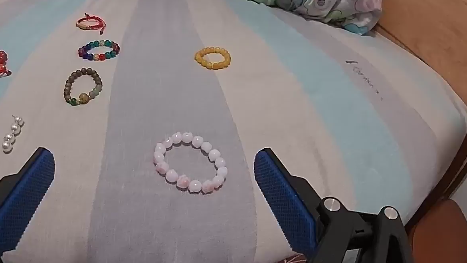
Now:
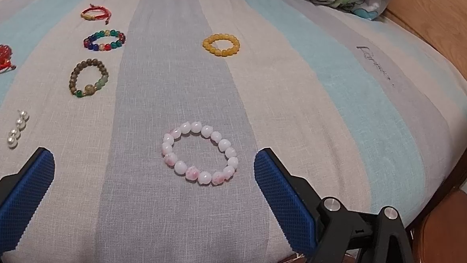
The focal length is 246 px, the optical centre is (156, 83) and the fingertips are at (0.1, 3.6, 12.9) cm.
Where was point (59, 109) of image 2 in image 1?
[53, 117]
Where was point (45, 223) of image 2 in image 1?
[38, 230]
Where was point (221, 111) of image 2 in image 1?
[211, 123]
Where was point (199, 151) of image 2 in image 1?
[190, 161]
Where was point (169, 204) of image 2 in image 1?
[159, 213]
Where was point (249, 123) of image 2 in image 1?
[238, 135]
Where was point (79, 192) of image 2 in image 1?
[71, 201]
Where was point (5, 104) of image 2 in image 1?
[0, 109]
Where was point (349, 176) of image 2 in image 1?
[335, 186]
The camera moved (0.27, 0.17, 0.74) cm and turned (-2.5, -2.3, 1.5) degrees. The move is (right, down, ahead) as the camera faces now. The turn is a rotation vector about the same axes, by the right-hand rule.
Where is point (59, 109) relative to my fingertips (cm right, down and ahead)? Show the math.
Match in image 1: (53, 117)
Lens distortion: small
Without the rotation = (53, 117) rotated by (2.5, 2.3, -1.5) degrees = (66, 108)
Disparity in x = 66 - 59 = 7 px, too small to triangulate
Depth ≈ 26.8 cm
Right of the camera ≈ -11.1 cm
Down from the camera ≈ 3.1 cm
From the fingertips = (right, down, depth) - fingertips = (-11.1, 3.1, 26.8) - (0.1, 3.6, 12.9) = (-11.2, -0.5, 13.9) cm
Between the fingers? no
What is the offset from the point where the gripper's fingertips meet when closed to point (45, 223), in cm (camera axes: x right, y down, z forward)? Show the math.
Match in image 1: (38, 230)
Lens distortion: too large to triangulate
Depth ≈ 16.7 cm
Right of the camera ≈ -9.3 cm
Down from the camera ≈ 11.8 cm
From the fingertips = (right, down, depth) - fingertips = (-9.3, 11.8, 16.7) - (0.1, 3.6, 12.9) = (-9.4, 8.2, 3.8) cm
Between the fingers? no
